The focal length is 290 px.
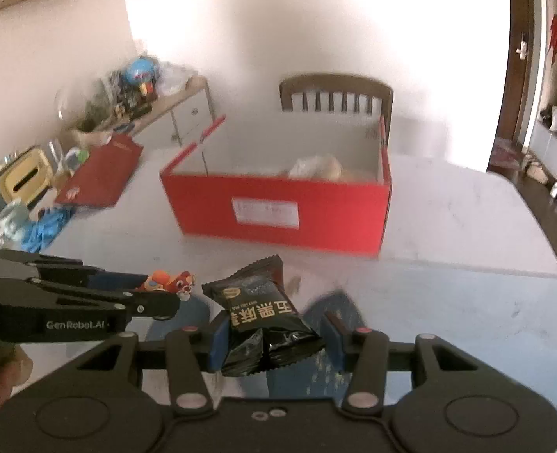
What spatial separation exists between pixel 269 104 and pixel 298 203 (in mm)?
1009

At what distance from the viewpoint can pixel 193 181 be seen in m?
0.335

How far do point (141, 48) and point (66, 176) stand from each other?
0.880 m

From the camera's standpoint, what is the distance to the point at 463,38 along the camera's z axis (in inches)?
29.99

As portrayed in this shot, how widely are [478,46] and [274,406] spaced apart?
127.8 centimetres

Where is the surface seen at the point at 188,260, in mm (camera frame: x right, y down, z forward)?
(-120, 45, 375)

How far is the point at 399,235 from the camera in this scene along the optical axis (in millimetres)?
368

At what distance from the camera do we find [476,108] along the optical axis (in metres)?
0.927

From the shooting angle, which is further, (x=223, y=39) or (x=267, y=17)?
(x=223, y=39)

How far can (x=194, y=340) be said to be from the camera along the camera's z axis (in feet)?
0.309

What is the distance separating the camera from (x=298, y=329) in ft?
0.424

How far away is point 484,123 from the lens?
0.954 meters

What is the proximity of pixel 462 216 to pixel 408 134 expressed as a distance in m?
0.861

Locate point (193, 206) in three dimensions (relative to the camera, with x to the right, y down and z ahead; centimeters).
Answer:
(-11.0, -2.7, 36.8)

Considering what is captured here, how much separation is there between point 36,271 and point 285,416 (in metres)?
0.208

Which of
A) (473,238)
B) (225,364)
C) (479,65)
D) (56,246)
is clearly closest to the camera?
(225,364)

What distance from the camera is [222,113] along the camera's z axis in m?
1.262

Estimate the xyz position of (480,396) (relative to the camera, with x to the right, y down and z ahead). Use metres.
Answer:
(0.047, 0.038, 0.046)

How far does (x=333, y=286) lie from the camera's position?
0.320 m

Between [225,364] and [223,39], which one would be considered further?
[223,39]

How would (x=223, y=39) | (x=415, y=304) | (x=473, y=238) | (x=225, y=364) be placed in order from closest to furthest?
(x=225, y=364) → (x=415, y=304) → (x=473, y=238) → (x=223, y=39)

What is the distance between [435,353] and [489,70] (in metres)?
1.260
